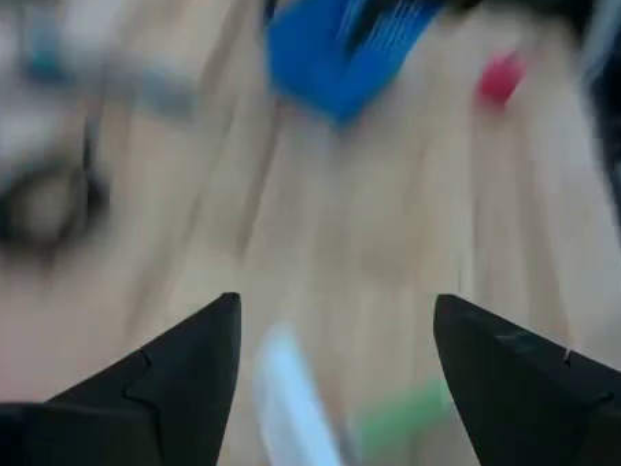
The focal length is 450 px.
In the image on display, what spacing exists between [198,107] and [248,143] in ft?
0.208

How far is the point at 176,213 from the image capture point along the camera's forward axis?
13.58 inches

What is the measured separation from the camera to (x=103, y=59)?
42.8 cm

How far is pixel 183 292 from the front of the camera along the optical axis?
1.016 feet

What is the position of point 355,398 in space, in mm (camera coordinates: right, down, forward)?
(29, 108, 289)

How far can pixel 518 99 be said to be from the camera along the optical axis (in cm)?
50.0

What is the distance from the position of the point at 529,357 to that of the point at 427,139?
0.390 metres

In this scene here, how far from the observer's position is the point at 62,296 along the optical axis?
0.965ft

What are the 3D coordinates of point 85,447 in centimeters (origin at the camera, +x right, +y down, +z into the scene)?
(-2.1, 2.0, 4.1)

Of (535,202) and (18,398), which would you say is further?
(535,202)

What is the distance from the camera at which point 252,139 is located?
1.315 feet

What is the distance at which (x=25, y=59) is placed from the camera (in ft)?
1.347

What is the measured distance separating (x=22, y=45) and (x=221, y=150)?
9.10 inches

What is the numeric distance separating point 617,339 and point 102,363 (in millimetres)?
374

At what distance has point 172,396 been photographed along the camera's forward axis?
0.062 meters

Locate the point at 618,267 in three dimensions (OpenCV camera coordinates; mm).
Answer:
(264, 30, 384)

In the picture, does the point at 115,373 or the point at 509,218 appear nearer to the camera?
the point at 115,373

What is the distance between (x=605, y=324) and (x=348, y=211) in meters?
0.219

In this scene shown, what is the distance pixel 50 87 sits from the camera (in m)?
0.397

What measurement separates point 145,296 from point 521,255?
30.0cm

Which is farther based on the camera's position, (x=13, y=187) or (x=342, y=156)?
(x=342, y=156)

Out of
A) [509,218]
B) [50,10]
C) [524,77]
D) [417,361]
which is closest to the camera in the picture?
[417,361]

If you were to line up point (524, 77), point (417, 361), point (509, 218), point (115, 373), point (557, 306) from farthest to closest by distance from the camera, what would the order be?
point (524, 77) > point (509, 218) > point (557, 306) > point (417, 361) > point (115, 373)
